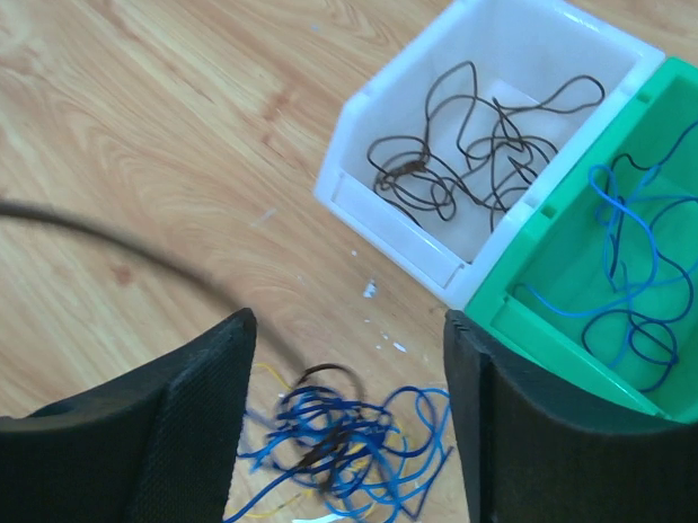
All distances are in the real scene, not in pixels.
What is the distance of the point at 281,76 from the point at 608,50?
237 millimetres

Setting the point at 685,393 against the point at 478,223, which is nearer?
the point at 685,393

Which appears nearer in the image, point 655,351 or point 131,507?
point 131,507

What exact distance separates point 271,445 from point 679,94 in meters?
0.311

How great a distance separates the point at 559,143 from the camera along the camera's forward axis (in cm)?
33.5

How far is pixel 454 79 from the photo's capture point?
1.109 feet

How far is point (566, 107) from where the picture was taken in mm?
333

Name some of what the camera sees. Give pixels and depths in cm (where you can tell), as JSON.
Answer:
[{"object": "green bin", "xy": [562, 329]}, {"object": "blurred dark wire", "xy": [64, 222]}, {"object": "white bin", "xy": [391, 212], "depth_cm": 28.6}]

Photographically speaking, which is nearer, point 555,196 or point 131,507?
point 131,507

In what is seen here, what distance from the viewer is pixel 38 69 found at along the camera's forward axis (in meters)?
0.424

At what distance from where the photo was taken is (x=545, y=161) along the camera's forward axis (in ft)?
1.089

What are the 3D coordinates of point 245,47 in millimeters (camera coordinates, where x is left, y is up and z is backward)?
(86, 178, -405)

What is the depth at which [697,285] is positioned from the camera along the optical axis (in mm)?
288

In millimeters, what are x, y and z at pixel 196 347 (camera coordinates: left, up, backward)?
(34, -19, -111)

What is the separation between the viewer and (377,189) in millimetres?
334

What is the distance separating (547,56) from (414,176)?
117mm

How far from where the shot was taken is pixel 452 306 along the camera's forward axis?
0.280 m

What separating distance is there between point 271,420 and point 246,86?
0.257m
